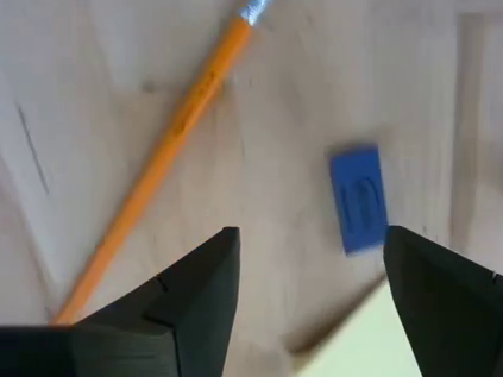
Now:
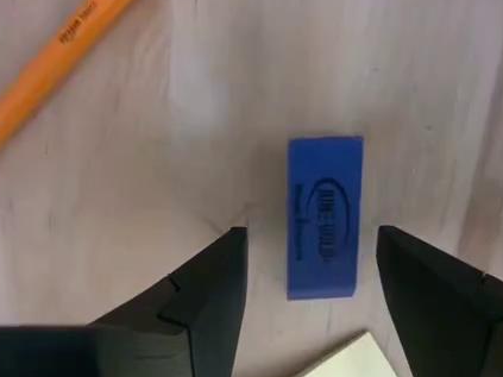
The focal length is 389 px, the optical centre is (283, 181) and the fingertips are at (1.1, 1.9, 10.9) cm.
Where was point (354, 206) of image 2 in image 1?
[380, 189]
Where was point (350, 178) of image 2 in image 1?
[374, 174]
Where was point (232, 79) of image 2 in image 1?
[283, 128]
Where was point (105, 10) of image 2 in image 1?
[200, 109]
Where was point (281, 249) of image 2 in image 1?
[336, 227]
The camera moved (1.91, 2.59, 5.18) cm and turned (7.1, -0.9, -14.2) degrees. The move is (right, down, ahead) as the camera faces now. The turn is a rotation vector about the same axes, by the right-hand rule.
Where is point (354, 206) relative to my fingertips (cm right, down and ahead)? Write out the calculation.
Same point in image 1: (380, 189)
Lens distortion: small
Without the rotation = (380, 189) rotated by (-7.1, 0.9, 14.2) degrees = (377, 262)
Disparity in y = 262 - 206 = 56 px
Pixels from centre = 262 - 181 = 81 px
Depth = (focal length * move down - pixels from centre * move ahead) / disparity = (389 * 2.59 - 81 * 5.18) / 56 = (1007.51 - 419.58) / 56 = 587.93 / 56 = 10.5 cm
Right of the camera = (x - centre x) * depth / focal length = (354 - 283) * 10.5 / 389 = 1.9 cm
Down from the camera = (y - centre y) * depth / focal length = (206 - 181) * 10.5 / 389 = 0.7 cm
From the fingertips = (right, down, depth) - fingertips = (1.9, 0.7, 10.5) - (1.1, 1.9, 10.9) = (0.8, -1.2, -0.4) cm
Between the fingers? maybe
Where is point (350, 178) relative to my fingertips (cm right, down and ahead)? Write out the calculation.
Same point in image 1: (374, 174)
Lens distortion: small
Without the rotation = (374, 174) rotated by (-7.1, 0.9, 14.2) degrees = (374, 246)
Disparity in y = 246 - 178 = 68 px
Pixels from centre = 246 - 181 = 65 px
Depth = (focal length * move down - pixels from centre * move ahead) / disparity = (389 * 2.59 - 65 * 5.18) / 68 = (1007.51 - 336.7) / 68 = 670.81 / 68 = 9.9 cm
Right of the camera = (x - centre x) * depth / focal length = (350 - 283) * 9.9 / 389 = 1.7 cm
Down from the camera = (y - centre y) * depth / focal length = (178 - 181) * 9.9 / 389 = -0.1 cm
From the fingertips = (right, down, depth) - fingertips = (1.7, -0.1, 9.9) - (1.1, 1.9, 10.9) = (0.6, -2.0, -1.0) cm
Between the fingers? no
